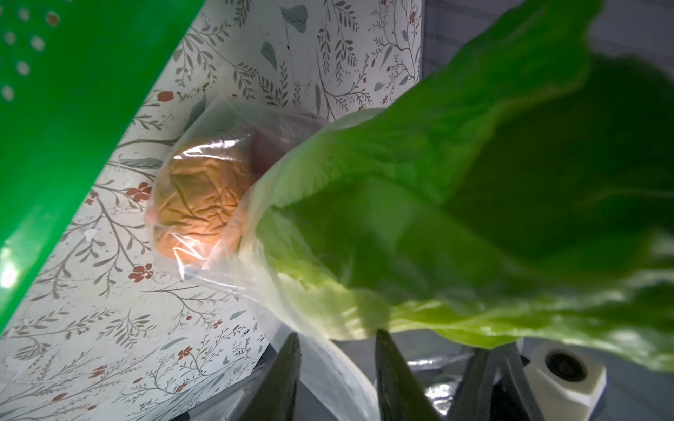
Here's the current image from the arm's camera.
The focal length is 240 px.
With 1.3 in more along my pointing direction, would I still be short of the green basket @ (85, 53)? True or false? false
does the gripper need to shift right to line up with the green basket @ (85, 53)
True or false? false
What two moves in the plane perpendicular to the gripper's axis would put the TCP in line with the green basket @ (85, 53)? left by 2.6 in and up by 3.7 in
